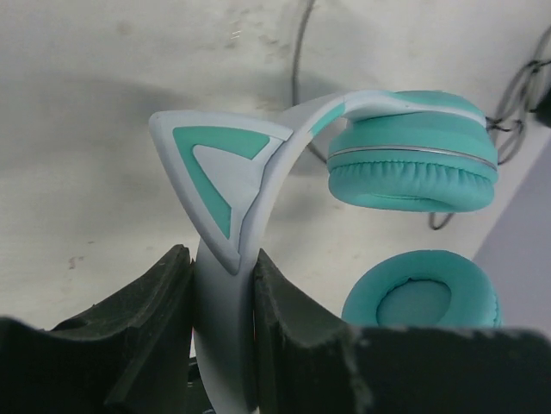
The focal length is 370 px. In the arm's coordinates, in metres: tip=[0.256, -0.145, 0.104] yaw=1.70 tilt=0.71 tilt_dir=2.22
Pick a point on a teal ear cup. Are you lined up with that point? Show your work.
Teal ear cup: pixel (411, 161)
Going straight down, the gripper lands at: (132, 174)
Gap right in the picture ≈ 0.085 m
Gap up in the picture ≈ 0.027 m
Picture right, in the arm's axes = (cos(yaw), sin(yaw)) = (cos(1.70), sin(1.70)) = (-0.129, 0.992)
Picture up, in the arm's axes = (-sin(yaw), cos(yaw)) = (-0.992, -0.129)
Move = gap right × picture right + gap up × picture up = 0.085 × (-0.129, 0.992) + 0.027 × (-0.992, -0.129) = (-0.038, 0.081) m
Goal = tip + move = (0.256, -0.145) + (-0.038, 0.081) = (0.218, -0.064) m
Distance to move = √((-0.038)² + 0.081²) = 0.089 m
Lined up (within 0.02 m)? 0.089 ≥ 0.02, so no
